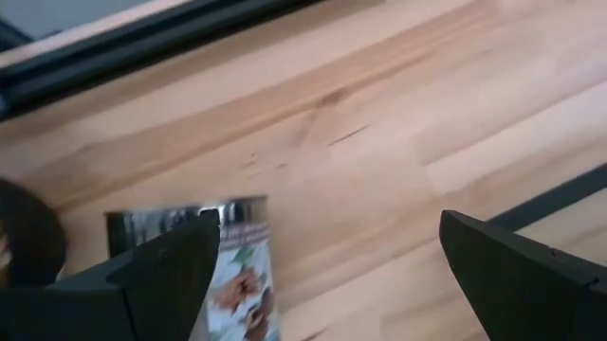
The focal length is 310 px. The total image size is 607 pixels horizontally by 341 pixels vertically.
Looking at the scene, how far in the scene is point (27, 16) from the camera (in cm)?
19.0

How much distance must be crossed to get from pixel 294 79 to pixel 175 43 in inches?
3.06

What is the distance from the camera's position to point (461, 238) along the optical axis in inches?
3.73

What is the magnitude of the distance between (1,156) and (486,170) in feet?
1.02

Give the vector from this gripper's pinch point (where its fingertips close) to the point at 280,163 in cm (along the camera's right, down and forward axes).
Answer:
(-2.7, -2.6, 9.1)

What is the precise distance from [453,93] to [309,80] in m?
0.10

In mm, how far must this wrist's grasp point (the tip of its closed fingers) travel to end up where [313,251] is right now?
94

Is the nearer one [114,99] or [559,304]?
[559,304]

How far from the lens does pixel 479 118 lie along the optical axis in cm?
21.4

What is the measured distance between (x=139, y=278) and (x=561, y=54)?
29.4cm

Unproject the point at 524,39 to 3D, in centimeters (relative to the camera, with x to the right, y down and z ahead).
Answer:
(15.9, -9.8, 22.1)

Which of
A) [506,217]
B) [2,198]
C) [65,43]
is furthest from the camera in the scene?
[506,217]

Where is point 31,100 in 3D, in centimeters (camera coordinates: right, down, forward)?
(-16.5, -4.4, 18.3)

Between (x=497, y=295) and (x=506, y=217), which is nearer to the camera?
(x=497, y=295)

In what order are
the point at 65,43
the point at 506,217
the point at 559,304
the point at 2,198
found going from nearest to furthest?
the point at 559,304 < the point at 2,198 < the point at 65,43 < the point at 506,217

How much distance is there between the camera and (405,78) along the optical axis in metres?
0.21

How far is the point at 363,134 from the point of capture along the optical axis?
20.6 cm

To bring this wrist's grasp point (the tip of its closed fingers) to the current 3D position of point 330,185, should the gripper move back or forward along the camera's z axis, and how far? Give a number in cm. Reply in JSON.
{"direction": "forward", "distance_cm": 9.3}

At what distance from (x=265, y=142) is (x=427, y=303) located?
150 mm

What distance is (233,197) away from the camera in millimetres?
196

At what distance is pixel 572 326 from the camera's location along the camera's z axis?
0.199 feet

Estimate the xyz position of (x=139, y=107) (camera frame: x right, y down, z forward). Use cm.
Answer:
(-10.6, -4.2, 19.5)

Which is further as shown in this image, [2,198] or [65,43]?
[65,43]

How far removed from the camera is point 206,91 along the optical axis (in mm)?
200

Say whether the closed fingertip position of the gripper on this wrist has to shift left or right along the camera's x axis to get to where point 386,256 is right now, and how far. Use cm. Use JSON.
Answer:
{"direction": "right", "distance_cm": 4.3}

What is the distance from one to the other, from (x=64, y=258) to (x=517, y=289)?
0.21m

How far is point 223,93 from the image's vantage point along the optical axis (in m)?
0.20
